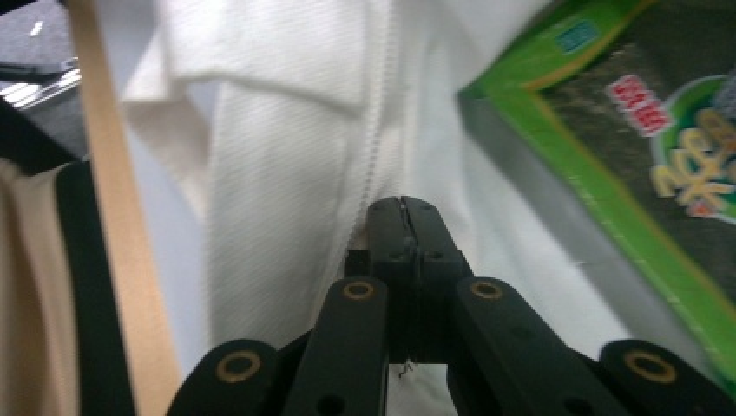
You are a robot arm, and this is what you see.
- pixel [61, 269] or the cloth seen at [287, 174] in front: the cloth seen at [287, 174]
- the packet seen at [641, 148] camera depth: 11.3 cm
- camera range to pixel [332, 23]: 10.1 cm
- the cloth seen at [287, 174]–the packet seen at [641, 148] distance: 10.5 cm
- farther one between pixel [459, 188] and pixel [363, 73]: pixel [459, 188]
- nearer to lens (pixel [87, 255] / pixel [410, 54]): pixel [410, 54]
